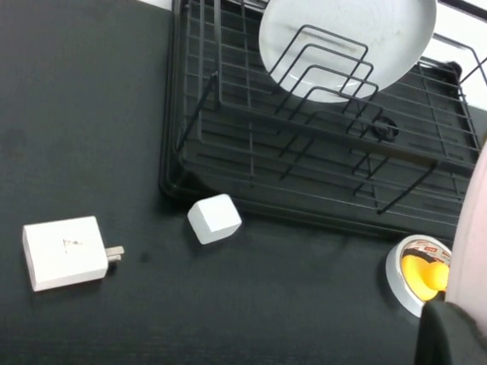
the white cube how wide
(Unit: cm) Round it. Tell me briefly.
About 4 cm, judging by the image.
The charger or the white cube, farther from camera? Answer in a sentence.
I think the white cube.
